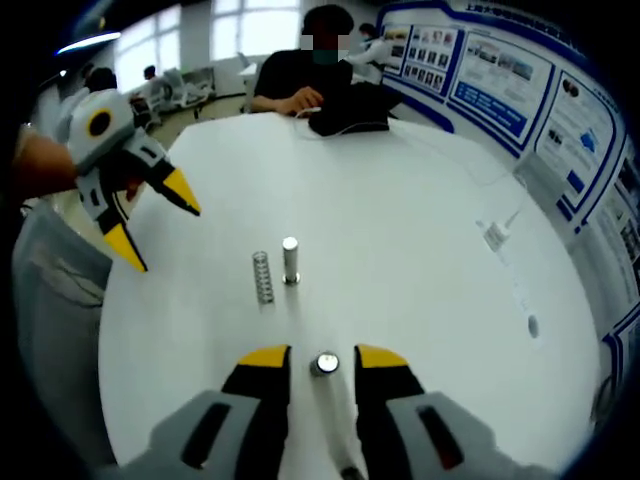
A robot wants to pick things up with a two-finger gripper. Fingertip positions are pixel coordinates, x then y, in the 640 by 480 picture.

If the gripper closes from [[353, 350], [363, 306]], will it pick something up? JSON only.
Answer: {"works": false, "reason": "misses"}

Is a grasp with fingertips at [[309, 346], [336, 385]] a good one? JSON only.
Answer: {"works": true}

